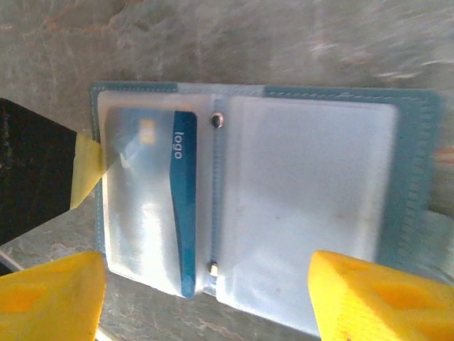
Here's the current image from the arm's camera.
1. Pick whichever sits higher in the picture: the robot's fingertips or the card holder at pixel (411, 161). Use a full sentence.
The card holder at pixel (411, 161) is higher in the picture.
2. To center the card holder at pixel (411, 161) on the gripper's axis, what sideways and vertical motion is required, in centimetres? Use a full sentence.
The alignment correction needed for the card holder at pixel (411, 161) in the gripper frame is 7.2 centimetres right and 2.2 centimetres up.
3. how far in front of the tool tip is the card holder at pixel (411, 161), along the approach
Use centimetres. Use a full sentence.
The remaining forward travel before the fingers are even with the card holder at pixel (411, 161) is 2.6 centimetres.
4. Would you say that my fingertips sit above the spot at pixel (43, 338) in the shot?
Yes.
